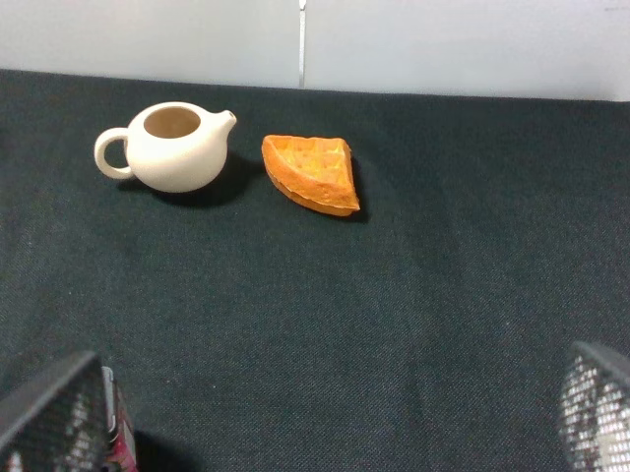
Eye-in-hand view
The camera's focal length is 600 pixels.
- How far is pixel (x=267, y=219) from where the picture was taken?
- 52.2 centimetres
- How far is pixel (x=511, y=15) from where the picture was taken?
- 60.5 centimetres
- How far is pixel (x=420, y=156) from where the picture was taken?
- 59.1 centimetres
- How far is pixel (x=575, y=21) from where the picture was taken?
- 61.1 centimetres
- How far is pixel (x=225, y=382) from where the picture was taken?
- 41.3 centimetres
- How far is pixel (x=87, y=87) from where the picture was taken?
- 64.2 centimetres
